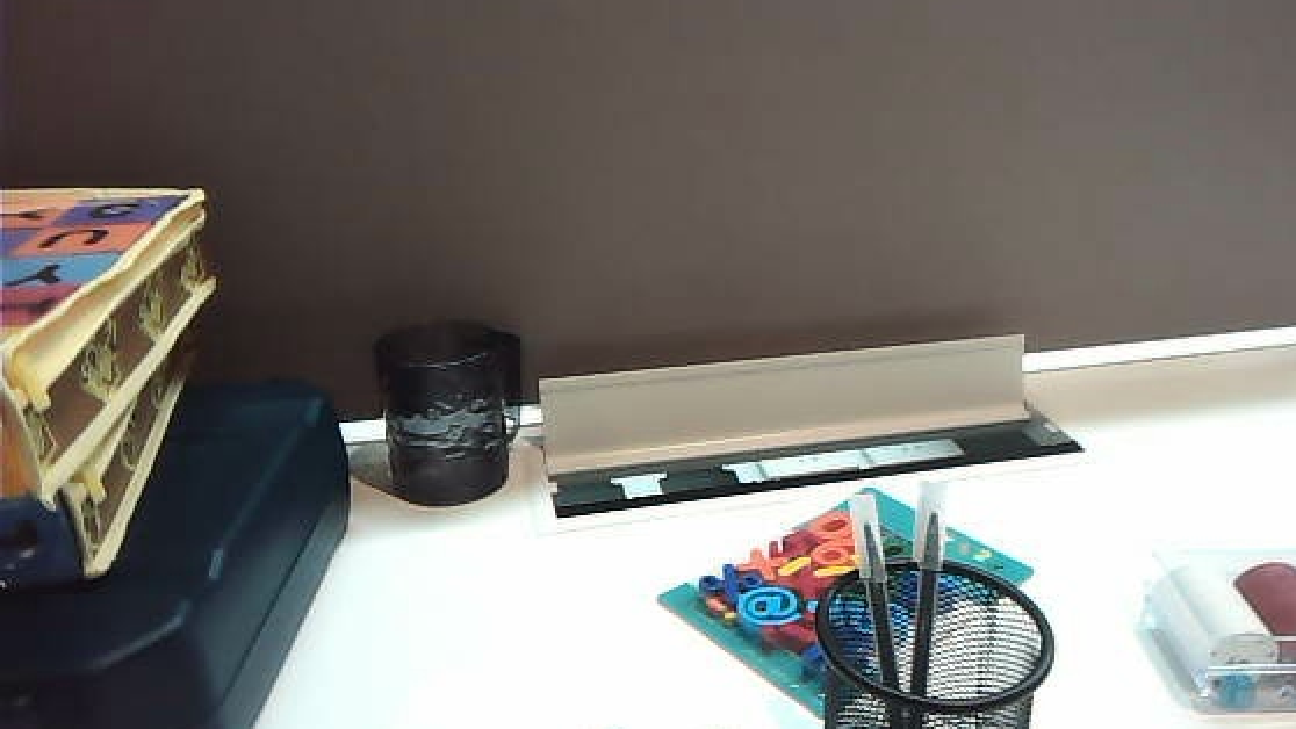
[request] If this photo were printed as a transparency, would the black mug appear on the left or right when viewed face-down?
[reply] right
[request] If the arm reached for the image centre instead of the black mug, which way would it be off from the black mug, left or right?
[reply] right
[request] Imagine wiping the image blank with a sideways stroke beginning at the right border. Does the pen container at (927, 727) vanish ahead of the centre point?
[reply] yes
